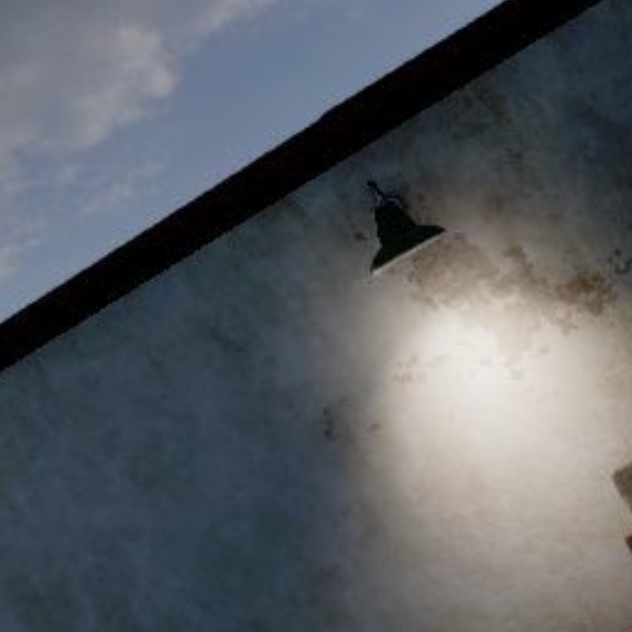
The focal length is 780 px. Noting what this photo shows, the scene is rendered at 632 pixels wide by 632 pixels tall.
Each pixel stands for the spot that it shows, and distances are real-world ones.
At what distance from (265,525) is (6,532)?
6.14 ft

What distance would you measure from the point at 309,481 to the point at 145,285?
1.61m

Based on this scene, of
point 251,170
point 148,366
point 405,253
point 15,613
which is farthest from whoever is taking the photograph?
point 15,613

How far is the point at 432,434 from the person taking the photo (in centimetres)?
465

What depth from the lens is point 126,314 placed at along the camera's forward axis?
197 inches

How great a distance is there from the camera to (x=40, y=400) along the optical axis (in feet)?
17.0

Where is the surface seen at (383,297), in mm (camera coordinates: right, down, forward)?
(388, -105, 4651)

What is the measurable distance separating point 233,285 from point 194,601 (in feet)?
6.80

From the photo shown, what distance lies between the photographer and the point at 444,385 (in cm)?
461

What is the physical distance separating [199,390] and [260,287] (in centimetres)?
77

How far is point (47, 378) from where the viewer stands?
16.9 ft

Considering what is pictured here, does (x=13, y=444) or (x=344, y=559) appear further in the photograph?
(x=13, y=444)

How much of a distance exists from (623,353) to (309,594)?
236cm

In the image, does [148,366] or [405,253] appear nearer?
[405,253]

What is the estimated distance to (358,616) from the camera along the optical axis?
4819 mm

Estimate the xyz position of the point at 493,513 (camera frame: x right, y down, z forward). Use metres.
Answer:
(1.03, 1.15, 4.60)

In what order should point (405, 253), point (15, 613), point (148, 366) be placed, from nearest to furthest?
point (405, 253)
point (148, 366)
point (15, 613)

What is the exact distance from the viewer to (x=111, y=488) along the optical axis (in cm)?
511

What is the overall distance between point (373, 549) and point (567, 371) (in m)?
1.57

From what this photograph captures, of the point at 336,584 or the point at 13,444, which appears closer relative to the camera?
the point at 336,584

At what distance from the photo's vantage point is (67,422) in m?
5.14

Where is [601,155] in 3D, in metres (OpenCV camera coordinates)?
(1.54, -0.87, 4.35)

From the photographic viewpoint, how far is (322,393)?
4.77 meters
